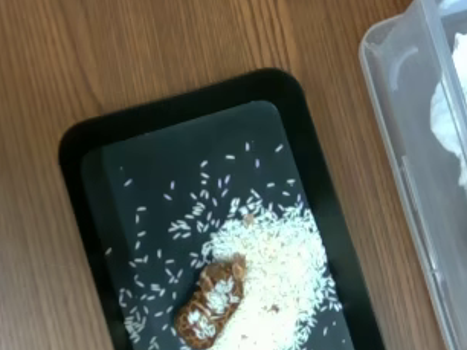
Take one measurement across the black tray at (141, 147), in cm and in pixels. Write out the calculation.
Actual span ≈ 19.9 cm
Edge pixels: (103, 314), (349, 240)
Apparent span = sqrt((349 - 103)^2 + (314 - 240)^2) = 257 px
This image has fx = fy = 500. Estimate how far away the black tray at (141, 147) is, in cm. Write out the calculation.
Depth = focal length * actual span / apparent span = 500 * 19.9 / 257 = 38.7 cm
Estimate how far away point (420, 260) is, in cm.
39.7
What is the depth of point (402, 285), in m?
0.396
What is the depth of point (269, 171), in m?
0.397
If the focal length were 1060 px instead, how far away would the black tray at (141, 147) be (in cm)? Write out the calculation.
Depth = focal length * actual span / apparent span = 1060 * 19.9 / 257 = 82.1 cm
